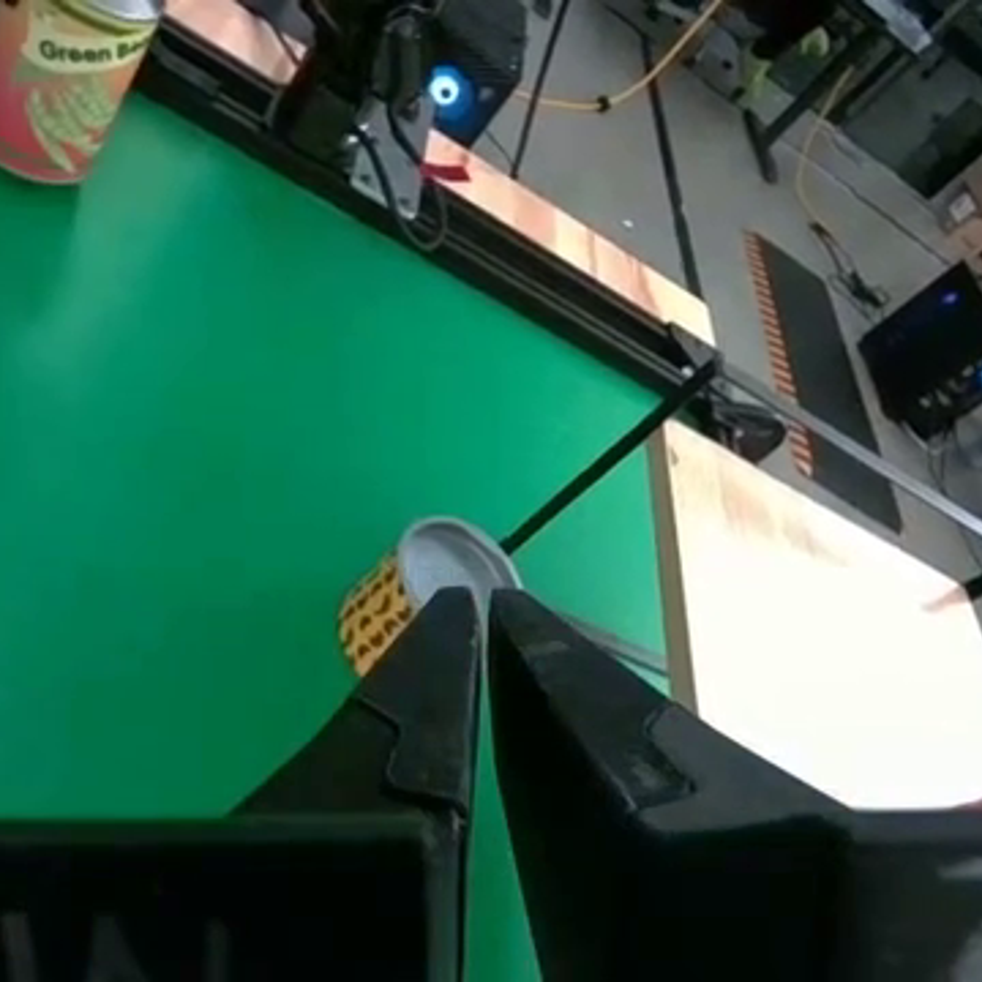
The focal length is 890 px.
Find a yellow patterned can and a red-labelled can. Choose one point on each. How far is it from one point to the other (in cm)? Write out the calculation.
Yellow patterned can: pixel (448, 555), depth ≈ 39.8 cm
Red-labelled can: pixel (66, 45), depth ≈ 39.7 cm
Difference across the image ≈ 28.7 cm
Depth difference = 39.8 − 39.7 = 0.1 cm
Total distance = √(difference across the image² + depth difference²) = √(28.7² + 0.1²) = 28.7 cm
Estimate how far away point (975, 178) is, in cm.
447.8
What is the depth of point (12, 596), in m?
0.34
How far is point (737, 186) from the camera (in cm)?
377.0
